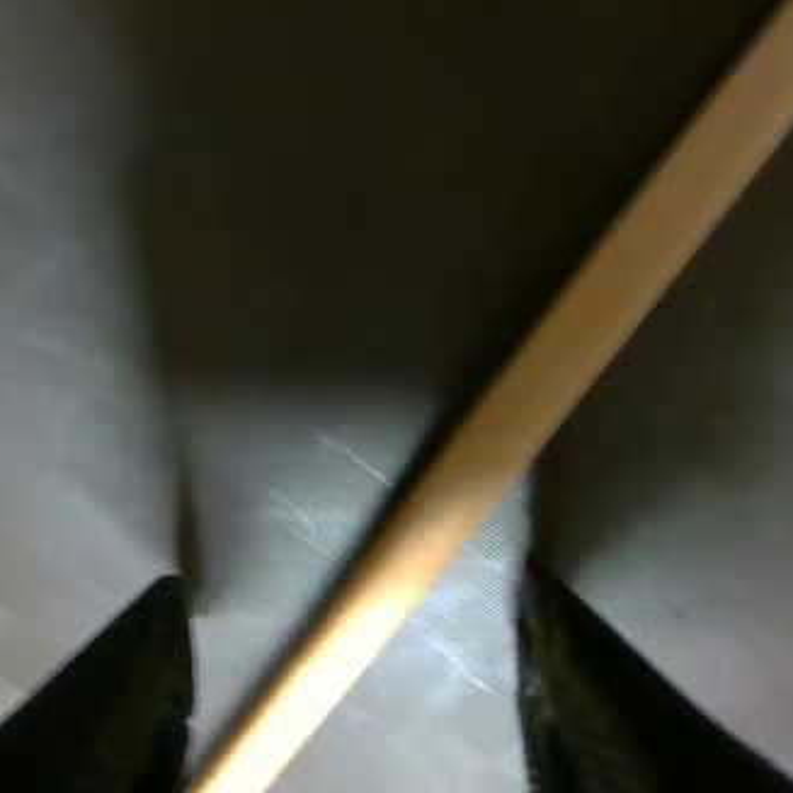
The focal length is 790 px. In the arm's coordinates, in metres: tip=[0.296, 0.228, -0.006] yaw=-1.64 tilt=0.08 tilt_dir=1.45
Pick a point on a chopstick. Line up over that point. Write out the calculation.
Chopstick: at (590, 335)
Spot straight below the gripper: (339, 627)
Gap right in the image ≈ 0.025 m
Gap up in the image ≈ 0.041 m
Image right, in the arm's axes = (cos(yaw), sin(yaw)) = (cos(-1.64), sin(-1.64)) = (-0.069, -0.998)
Image up, in the arm's axes = (-sin(yaw), cos(yaw)) = (0.998, -0.069)
Move = gap right × image right + gap up × image up = 0.025 × (-0.069, -0.998) + 0.041 × (0.998, -0.069) = (0.039, -0.028) m
Target = tip + move = (0.296, 0.228) + (0.039, -0.028) = (0.335, 0.200) m
Length of the move = √(0.039² + (-0.028)²) = 0.048 m
Lined up already (within 0.02 m)? 0.048 ≥ 0.02, so no
